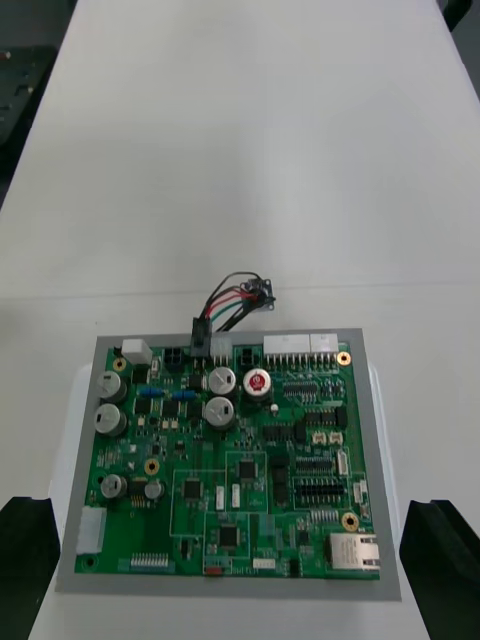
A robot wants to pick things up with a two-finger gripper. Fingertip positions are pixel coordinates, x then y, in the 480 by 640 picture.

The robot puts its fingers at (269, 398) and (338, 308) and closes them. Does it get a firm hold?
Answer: No

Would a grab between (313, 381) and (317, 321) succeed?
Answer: Yes

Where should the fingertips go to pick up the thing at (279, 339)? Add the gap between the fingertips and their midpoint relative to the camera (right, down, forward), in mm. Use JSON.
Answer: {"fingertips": [[250, 336], [351, 345]], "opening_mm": 70, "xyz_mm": [46, 14, 273]}

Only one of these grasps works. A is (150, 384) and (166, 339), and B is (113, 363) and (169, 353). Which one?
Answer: B

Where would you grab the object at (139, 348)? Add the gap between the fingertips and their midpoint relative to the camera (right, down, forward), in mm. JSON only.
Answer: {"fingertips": [[136, 381], [154, 336]], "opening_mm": 34, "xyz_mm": [-62, 26, 275]}

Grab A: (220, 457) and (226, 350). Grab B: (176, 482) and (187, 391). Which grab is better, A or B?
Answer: A

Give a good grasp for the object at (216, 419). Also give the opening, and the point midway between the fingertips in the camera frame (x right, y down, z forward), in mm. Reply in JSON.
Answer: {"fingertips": [[223, 356], [223, 451]], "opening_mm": 63, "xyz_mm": [-7, 53, 259]}

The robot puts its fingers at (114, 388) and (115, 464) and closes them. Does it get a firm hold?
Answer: No

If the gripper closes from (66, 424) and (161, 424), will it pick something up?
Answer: Yes

